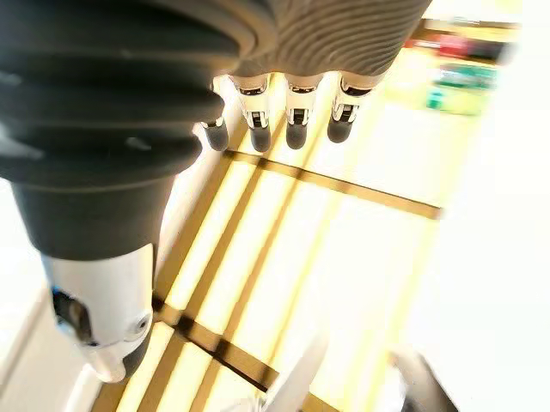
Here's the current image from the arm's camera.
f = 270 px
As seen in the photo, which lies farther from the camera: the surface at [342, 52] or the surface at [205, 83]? surface at [342, 52]
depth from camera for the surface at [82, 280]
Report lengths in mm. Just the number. 79
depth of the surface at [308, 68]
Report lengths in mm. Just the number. 90
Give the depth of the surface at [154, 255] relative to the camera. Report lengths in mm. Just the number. 90
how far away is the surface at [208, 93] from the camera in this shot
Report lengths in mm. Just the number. 66
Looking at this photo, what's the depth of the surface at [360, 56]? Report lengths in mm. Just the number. 88
